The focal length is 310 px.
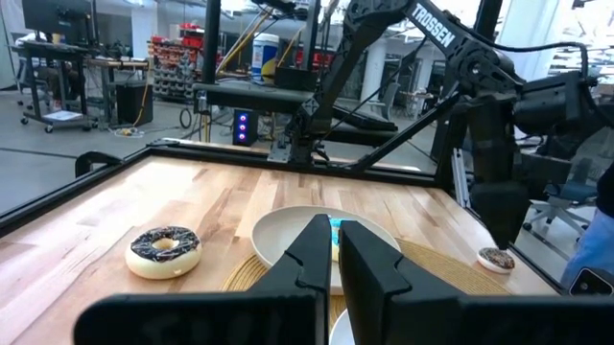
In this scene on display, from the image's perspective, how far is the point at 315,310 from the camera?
3.5cm

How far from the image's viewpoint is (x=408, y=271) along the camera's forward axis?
67mm

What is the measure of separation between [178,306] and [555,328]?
44mm

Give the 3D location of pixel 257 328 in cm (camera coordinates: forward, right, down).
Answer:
(3.5, -0.6, 1.8)

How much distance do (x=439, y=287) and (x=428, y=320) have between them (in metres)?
0.02

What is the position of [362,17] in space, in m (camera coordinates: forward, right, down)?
(0.560, 0.095, -0.287)

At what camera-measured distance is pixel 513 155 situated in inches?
15.22

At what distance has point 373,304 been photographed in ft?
0.22

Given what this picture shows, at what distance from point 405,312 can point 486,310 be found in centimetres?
1.9

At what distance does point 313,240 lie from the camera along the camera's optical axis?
0.08 meters

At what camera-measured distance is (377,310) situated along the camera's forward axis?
0.06 meters

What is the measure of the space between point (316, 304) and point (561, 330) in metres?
0.03

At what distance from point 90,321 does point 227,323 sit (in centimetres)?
1.5

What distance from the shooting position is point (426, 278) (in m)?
0.06

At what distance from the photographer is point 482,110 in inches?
15.49

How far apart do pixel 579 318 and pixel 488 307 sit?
0.01 metres

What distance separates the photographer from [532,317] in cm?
3.6

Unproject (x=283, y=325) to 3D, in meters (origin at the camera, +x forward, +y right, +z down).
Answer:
(0.035, -0.003, 0.017)
